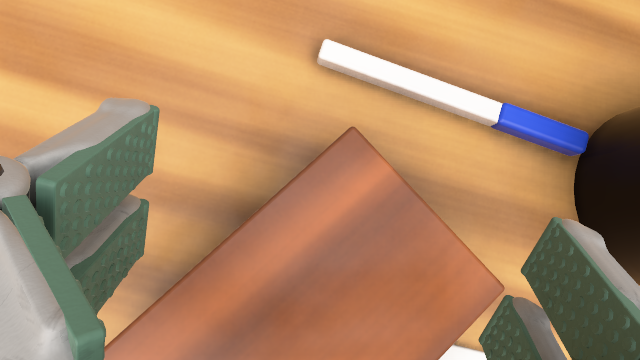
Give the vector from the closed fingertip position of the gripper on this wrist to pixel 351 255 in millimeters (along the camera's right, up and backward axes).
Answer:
(7, -13, -39)

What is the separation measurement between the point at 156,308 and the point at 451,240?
4.56 inches

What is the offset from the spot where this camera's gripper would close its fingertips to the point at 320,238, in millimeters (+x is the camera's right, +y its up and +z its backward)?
(-5, -6, -39)

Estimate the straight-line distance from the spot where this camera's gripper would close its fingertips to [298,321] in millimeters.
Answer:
52

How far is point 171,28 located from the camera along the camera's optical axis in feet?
0.749

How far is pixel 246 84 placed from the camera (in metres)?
0.229

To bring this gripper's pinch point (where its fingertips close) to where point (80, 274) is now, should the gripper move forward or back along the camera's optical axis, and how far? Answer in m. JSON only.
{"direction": "back", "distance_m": 0.033}

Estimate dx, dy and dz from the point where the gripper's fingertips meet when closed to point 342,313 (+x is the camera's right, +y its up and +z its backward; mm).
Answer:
(4, -34, -36)

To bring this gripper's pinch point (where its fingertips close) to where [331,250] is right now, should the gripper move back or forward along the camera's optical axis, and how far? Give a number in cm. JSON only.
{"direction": "forward", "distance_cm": 3.9}

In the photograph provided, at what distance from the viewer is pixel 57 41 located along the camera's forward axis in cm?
22.2

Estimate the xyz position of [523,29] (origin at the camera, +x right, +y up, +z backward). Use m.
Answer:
(0.113, 0.084, -0.249)

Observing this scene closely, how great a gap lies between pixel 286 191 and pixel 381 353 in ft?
0.235

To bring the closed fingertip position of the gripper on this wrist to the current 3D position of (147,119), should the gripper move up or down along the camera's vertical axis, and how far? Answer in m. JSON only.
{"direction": "up", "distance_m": 0.032}

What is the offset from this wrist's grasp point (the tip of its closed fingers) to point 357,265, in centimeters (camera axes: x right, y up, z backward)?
(1.0, -1.7, -3.9)

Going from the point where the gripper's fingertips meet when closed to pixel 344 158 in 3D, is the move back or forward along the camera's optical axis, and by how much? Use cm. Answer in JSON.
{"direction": "forward", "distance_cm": 4.5}

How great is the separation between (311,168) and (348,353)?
0.236ft

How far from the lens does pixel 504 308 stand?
0.138 meters

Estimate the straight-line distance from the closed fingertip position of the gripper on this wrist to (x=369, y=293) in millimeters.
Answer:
49

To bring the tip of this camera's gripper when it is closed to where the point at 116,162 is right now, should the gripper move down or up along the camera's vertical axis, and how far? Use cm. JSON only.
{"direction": "up", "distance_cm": 2.1}

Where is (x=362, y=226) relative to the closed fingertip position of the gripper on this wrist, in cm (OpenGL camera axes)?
(1.2, -0.2, -4.1)
